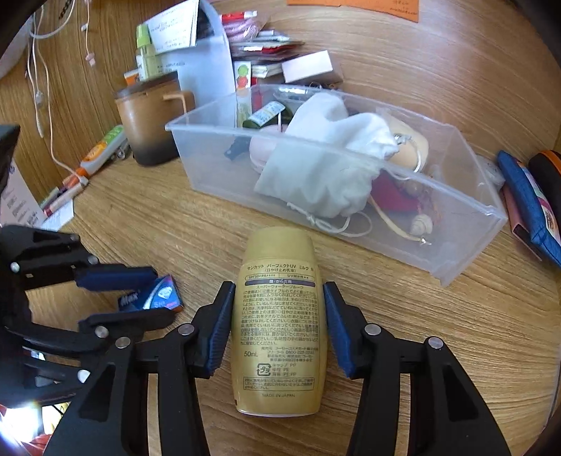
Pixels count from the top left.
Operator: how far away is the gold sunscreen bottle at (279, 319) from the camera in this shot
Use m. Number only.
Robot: 0.091
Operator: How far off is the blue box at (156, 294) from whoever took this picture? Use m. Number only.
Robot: 0.125
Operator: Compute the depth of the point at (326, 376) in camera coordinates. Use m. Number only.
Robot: 0.100
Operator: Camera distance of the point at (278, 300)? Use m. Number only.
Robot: 0.097
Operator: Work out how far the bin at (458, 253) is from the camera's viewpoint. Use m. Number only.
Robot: 0.110
